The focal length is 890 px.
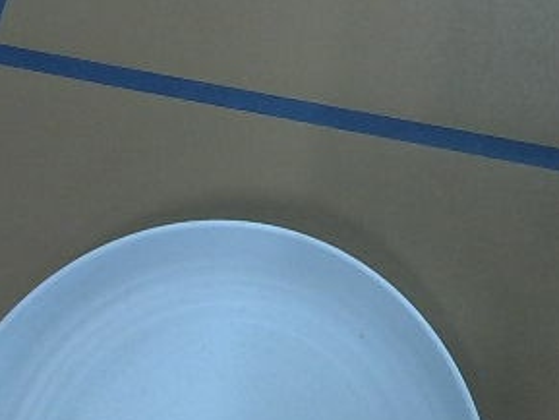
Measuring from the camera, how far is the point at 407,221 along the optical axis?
1.304 ft

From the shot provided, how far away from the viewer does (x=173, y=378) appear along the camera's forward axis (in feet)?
1.32

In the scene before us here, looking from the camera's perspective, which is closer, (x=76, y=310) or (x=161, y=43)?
(x=76, y=310)

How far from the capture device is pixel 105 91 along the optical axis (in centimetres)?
43.9

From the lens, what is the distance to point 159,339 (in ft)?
1.32

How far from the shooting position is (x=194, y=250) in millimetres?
395

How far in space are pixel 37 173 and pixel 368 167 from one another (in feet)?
0.51

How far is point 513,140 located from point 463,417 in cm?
12.3

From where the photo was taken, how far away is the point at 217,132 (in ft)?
1.39

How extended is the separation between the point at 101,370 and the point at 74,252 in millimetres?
57

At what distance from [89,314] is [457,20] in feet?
0.69

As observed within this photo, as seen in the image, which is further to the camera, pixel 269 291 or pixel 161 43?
pixel 161 43

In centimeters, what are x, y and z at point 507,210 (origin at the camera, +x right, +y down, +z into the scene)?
(10.0, 0.1, 38.9)

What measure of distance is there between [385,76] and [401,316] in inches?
4.48

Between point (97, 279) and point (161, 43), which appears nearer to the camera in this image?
point (97, 279)

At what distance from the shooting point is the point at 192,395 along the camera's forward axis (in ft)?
1.31

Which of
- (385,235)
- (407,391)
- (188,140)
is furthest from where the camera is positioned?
(188,140)

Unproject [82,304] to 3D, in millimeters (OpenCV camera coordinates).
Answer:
(-83, 39, 402)

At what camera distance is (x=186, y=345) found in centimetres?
40.2

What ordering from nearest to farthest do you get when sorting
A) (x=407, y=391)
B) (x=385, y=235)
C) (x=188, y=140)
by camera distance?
1. (x=407, y=391)
2. (x=385, y=235)
3. (x=188, y=140)

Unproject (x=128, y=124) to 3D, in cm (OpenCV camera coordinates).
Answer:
(-7.0, -4.1, 43.3)

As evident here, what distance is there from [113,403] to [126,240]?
6.9 centimetres

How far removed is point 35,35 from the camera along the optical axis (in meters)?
0.45
